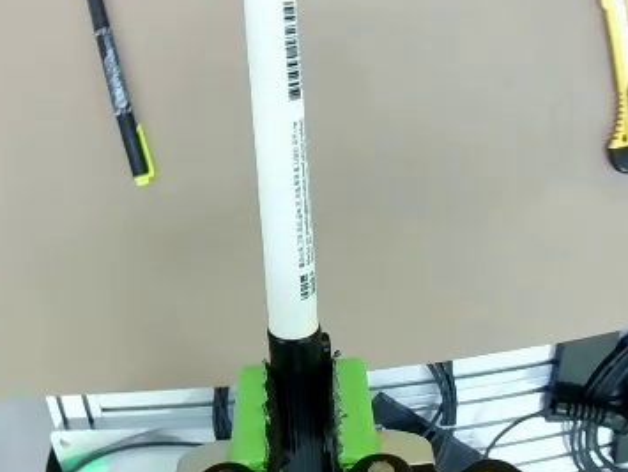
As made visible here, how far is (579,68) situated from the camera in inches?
14.92

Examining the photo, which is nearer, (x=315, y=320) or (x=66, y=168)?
(x=315, y=320)

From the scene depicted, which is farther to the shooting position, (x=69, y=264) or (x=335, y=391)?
(x=69, y=264)

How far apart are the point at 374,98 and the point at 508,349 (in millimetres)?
198

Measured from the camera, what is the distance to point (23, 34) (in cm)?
37.4

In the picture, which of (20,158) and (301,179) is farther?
(20,158)

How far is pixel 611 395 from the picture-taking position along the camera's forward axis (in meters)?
0.587

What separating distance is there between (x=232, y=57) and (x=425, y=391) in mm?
384

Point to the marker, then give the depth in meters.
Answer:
(280, 135), 0.119 meters

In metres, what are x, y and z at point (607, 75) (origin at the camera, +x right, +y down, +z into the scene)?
(0.193, -0.102, 0.380)

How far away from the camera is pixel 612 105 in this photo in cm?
38.5

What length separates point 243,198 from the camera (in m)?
0.405

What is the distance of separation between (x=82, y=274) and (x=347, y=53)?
0.231 m

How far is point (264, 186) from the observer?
0.406 ft

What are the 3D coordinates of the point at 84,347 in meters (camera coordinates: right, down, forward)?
(-0.164, 0.081, 0.436)

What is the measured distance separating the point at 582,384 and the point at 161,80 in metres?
0.484

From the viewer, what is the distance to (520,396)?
23.96 inches

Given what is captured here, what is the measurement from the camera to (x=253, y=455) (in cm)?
11.5
